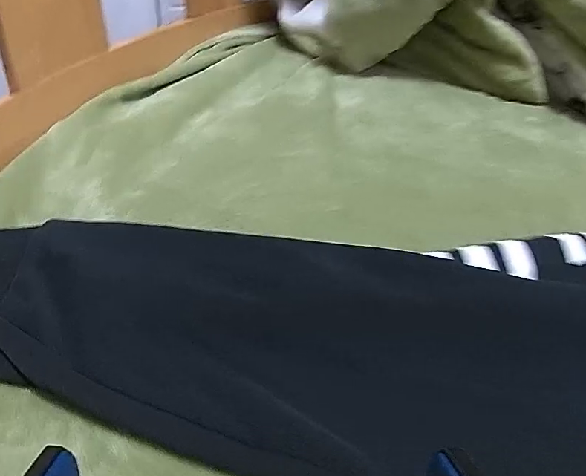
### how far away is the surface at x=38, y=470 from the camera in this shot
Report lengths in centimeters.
8.7cm.

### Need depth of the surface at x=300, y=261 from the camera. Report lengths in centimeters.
21.8cm.

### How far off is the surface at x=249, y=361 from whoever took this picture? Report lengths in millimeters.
176mm.

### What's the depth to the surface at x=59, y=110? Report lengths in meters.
0.350m.

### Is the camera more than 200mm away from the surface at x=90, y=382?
No.

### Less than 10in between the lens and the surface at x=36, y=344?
Yes.

